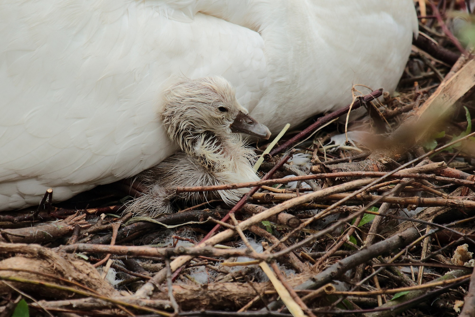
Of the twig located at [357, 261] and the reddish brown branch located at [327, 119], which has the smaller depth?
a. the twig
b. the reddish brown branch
a
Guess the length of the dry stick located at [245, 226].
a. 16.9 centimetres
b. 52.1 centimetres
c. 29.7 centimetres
a
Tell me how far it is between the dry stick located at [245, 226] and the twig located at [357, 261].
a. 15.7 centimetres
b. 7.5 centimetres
b
